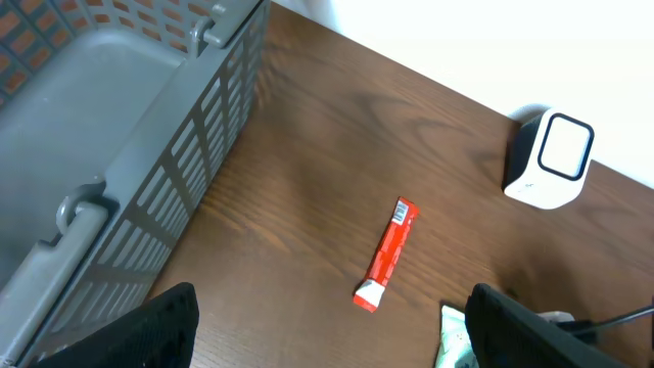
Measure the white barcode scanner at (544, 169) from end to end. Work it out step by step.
True size ≈ 13.7 cm
Opposite edges: (533, 205), (564, 113)
Size in the image = sqrt((564 - 533)^2 + (205 - 113)^2) = 97 px
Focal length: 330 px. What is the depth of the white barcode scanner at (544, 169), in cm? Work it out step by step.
Distance from the camera = focal length * true size / size in the image = 330 * 13.7 / 97 = 46.6 cm
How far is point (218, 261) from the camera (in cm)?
39.2
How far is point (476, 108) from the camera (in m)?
0.55
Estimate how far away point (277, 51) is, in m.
0.51
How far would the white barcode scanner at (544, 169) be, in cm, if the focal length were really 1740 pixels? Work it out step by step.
Distance from the camera = focal length * true size / size in the image = 1740 * 13.7 / 97 = 245.8 cm
